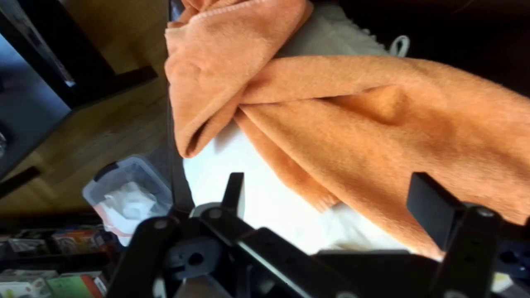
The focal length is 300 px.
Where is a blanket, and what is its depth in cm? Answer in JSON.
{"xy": [372, 132], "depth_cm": 33.7}
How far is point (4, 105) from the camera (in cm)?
81.7
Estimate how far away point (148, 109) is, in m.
1.366
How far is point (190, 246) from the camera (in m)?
0.110
